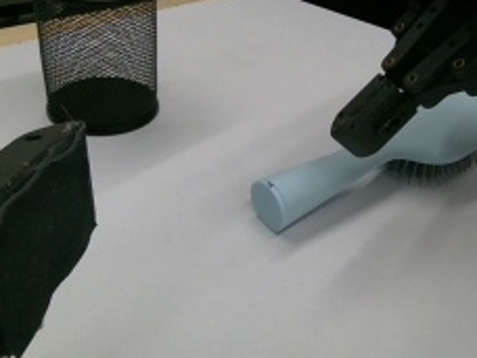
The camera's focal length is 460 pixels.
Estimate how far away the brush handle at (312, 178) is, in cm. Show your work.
Actual size ≈ 2.5 cm
Endpoints: (303, 164), (326, 199)
Size in the image = √((326 - 303)² + (199 - 164)²) = 42 px
Depth = focal length × actual size / size in the image = 460 × 2.5 / 42 = 27.4 cm
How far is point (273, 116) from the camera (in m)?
0.38
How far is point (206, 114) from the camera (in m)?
0.37
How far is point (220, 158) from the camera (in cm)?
32.2
